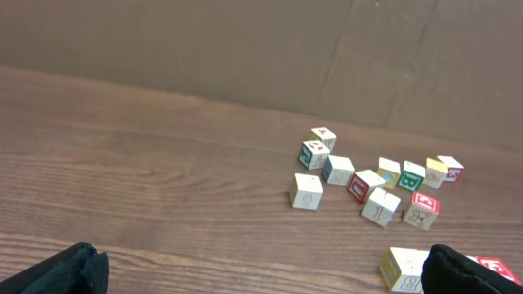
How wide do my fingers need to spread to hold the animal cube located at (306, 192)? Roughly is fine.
Approximately 34 millimeters.
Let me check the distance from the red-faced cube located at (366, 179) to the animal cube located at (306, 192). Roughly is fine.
About 92 millimeters apart.
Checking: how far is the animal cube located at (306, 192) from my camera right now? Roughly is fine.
Somewhere near 362 millimeters.
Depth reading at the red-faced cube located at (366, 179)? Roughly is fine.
401 millimeters or so.
